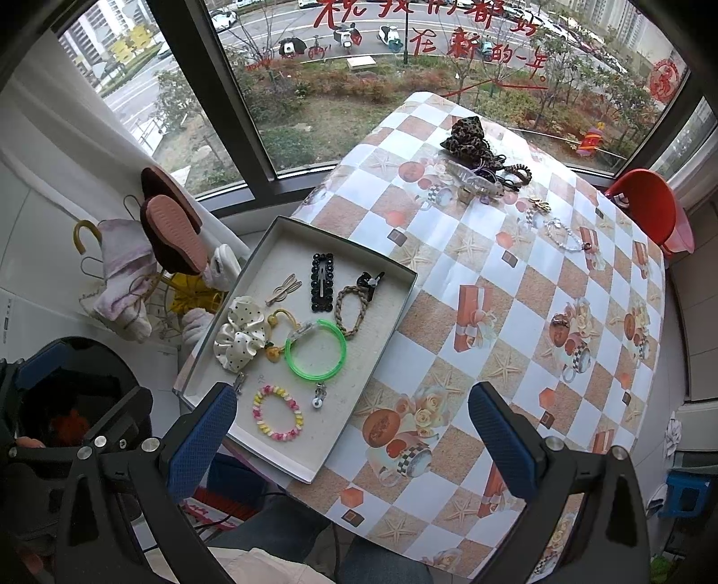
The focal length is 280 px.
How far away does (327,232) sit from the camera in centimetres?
35.4

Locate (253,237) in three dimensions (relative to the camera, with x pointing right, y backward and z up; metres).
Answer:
(-0.405, -1.064, 0.285)

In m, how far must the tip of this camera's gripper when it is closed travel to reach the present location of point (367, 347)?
0.217

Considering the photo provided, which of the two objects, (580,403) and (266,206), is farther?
(266,206)

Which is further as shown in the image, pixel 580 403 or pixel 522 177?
pixel 522 177

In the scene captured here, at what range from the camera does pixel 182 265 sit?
1.796 feet

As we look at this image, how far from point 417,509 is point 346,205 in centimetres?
44.7

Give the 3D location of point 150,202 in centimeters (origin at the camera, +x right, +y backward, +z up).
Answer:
(-38.5, -39.6, 19.8)

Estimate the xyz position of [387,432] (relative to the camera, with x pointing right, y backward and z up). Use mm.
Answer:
(45, -318, -157)

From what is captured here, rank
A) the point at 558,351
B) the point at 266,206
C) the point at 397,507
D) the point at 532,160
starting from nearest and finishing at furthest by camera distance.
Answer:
the point at 397,507, the point at 558,351, the point at 532,160, the point at 266,206

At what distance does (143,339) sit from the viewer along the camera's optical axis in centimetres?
49.7

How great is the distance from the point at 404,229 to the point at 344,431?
0.292 meters

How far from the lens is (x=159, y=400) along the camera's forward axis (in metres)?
0.752

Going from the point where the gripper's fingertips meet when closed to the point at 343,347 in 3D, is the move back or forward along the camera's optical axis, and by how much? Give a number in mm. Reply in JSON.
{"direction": "forward", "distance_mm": 205}

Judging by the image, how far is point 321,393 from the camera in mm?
332

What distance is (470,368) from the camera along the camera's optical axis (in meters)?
0.331

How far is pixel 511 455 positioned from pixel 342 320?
291 millimetres

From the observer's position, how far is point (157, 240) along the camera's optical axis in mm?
445

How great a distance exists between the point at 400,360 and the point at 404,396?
4.7cm

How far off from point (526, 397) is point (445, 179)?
363 mm

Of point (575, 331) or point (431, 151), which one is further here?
point (431, 151)

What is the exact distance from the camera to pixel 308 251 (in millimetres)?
382

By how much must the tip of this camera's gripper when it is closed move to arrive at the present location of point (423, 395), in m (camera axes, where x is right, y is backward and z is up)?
(0.089, -0.197, -0.075)

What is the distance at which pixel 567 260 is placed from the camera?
14.13 inches

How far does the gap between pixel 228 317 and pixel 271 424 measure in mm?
151

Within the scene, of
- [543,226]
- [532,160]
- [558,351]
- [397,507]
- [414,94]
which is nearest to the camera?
[397,507]

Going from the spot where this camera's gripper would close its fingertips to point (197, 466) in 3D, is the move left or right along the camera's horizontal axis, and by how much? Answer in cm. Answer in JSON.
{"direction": "left", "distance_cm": 5.6}
